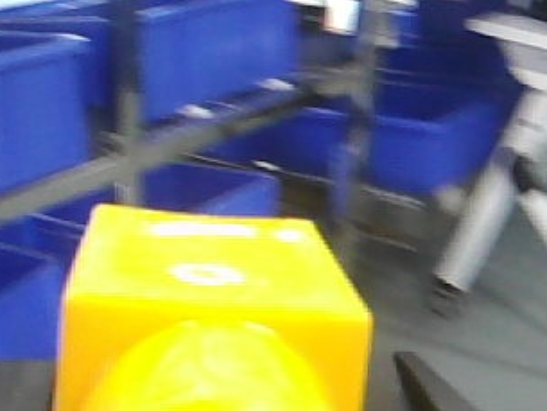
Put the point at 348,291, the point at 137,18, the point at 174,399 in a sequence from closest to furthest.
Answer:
the point at 174,399 < the point at 348,291 < the point at 137,18

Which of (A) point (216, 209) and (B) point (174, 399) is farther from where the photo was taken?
(A) point (216, 209)

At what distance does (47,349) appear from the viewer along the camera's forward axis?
1419 mm

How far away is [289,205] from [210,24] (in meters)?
0.729

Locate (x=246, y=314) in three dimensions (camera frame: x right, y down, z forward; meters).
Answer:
(-0.003, 0.011, 0.090)

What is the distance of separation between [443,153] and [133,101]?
3.067ft

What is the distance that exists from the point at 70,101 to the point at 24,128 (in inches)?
3.26

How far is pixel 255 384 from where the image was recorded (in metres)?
0.079

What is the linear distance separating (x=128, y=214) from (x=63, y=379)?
1.19 inches

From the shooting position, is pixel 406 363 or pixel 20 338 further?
pixel 20 338

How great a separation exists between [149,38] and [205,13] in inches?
5.96

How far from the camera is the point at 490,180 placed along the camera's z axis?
209.2cm

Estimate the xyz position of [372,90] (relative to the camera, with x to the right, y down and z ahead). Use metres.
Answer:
(0.200, -0.236, 1.846)

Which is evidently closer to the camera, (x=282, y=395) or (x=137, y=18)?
(x=282, y=395)

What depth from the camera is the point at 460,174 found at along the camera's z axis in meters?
2.066

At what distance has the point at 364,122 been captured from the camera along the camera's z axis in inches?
73.25

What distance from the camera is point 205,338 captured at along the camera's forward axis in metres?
0.086

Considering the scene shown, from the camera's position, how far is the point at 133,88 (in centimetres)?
122.5

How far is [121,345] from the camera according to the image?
8.8cm

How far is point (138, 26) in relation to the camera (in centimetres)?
121.0

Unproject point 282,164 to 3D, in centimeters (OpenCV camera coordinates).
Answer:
(2.0, -9.7, 210.0)

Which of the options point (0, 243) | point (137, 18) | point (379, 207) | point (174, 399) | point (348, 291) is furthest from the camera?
point (379, 207)
